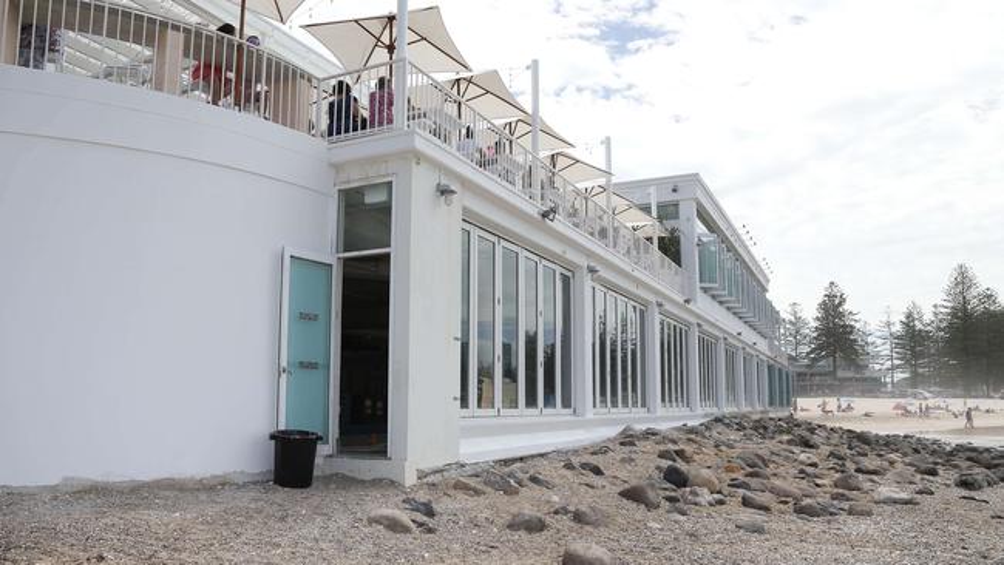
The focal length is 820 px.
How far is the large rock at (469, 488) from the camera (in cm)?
825.0
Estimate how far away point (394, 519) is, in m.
6.54
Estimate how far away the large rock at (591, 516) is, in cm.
759.0
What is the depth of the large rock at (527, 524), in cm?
706.6
